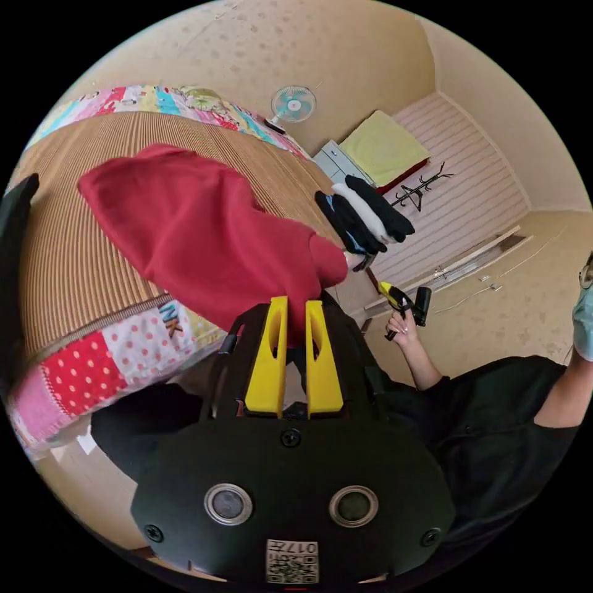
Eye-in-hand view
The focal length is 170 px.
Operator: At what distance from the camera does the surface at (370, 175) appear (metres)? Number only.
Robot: 1.903
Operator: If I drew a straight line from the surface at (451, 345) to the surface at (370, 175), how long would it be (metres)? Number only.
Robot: 2.278
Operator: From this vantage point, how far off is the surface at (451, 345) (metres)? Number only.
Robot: 0.795
